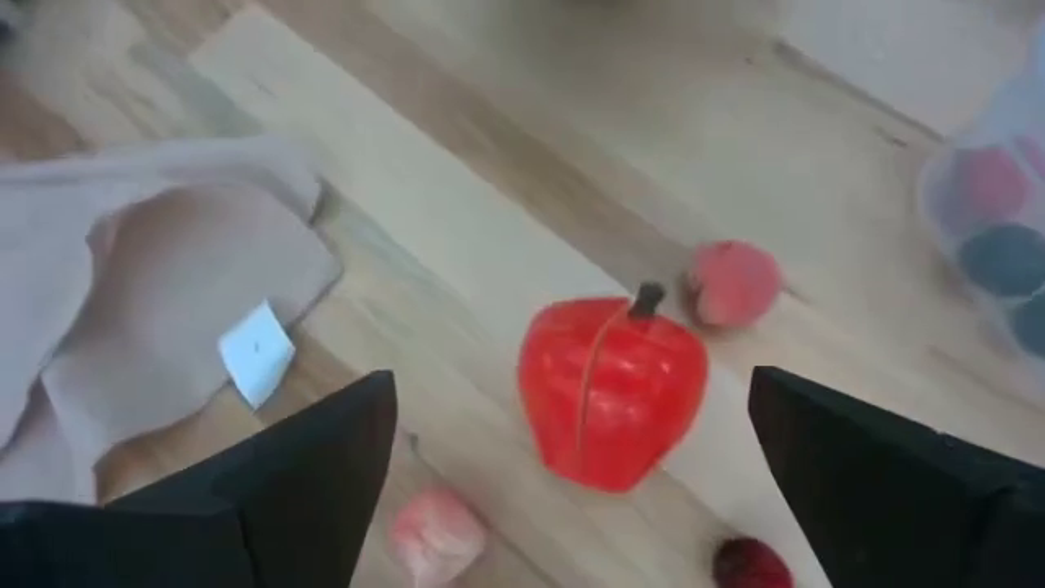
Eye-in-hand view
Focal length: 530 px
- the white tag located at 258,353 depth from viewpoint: 20.3 cm
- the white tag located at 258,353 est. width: 2.6 cm
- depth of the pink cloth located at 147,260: 21.4 cm
